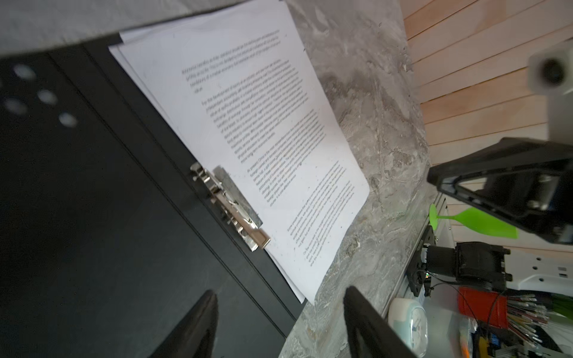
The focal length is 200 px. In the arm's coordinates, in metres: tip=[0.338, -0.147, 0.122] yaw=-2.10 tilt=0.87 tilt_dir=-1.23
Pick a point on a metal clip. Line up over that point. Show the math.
Metal clip: pixel (255, 237)
Spot straight below the gripper: (204, 262)
Gap right in the image ≈ 0.037 m
Gap up in the image ≈ 0.019 m
Image right, in the arm's axes = (cos(yaw), sin(yaw)) = (cos(-2.10), sin(-2.10)) = (-0.505, -0.863)
Image up, in the arm's axes = (-sin(yaw), cos(yaw)) = (0.863, -0.505)
Move = gap right × image right + gap up × image up = 0.037 × (-0.505, -0.863) + 0.019 × (0.863, -0.505) = (-0.002, -0.042) m
Goal = tip + move = (0.338, -0.147) + (-0.002, -0.042) = (0.336, -0.189) m
Length of the move = √((-0.002)² + (-0.042)²) = 0.042 m
Already lined up (within 0.02 m)? 0.042 ≥ 0.02, so no
